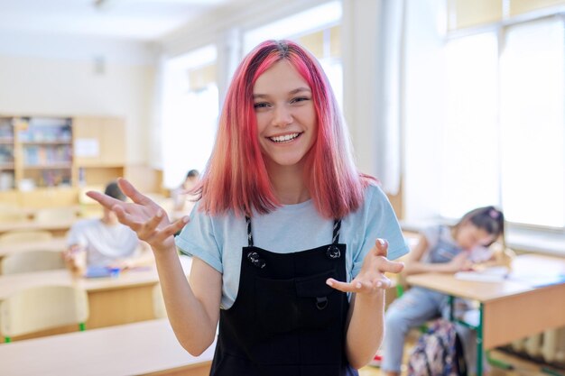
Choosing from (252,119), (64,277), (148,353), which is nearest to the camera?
(252,119)

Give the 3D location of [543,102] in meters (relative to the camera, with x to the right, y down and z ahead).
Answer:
(1.91, -0.63, 4.18)

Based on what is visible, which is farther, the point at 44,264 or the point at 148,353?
the point at 44,264

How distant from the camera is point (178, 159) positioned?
9609 millimetres

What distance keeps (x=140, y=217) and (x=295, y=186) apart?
360mm

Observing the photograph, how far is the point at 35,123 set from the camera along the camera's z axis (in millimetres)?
8953

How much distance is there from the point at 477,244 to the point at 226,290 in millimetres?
2624

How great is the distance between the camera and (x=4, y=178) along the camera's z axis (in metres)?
8.81

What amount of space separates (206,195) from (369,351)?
0.48 m

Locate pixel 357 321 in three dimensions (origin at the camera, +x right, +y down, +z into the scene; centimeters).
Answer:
(15, 27, 117)

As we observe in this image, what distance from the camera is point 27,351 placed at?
2.05 metres

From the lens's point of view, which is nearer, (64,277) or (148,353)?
(148,353)

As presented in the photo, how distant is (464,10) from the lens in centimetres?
480

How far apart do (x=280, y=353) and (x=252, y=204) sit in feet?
1.00

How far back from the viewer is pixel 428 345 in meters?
3.09

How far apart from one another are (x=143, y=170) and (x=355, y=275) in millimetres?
9216

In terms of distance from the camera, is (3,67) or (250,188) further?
(3,67)

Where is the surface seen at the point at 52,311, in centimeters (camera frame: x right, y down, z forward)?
(-109, 59, 272)

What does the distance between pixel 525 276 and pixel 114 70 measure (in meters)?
8.20

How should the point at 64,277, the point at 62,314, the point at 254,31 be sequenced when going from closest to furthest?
the point at 62,314 < the point at 64,277 < the point at 254,31

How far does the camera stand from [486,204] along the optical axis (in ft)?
15.6

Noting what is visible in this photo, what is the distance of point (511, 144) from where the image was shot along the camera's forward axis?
4.46m

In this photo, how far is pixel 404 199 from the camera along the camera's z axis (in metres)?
5.07
